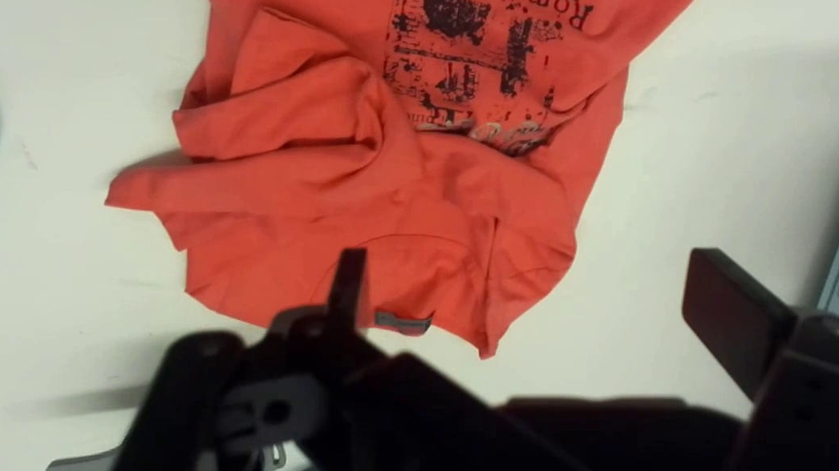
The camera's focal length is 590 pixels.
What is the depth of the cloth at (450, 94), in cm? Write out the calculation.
Physical size: about 31.4 cm
Endpoints: (211, 7), (606, 152)
Apparent size = sqrt((606 - 211)^2 + (152 - 7)^2) = 421 px
Depth = focal length * physical size / apparent size = 590 * 31.4 / 421 = 44.0 cm
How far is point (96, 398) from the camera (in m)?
0.558
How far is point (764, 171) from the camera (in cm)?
51.6
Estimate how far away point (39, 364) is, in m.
0.536
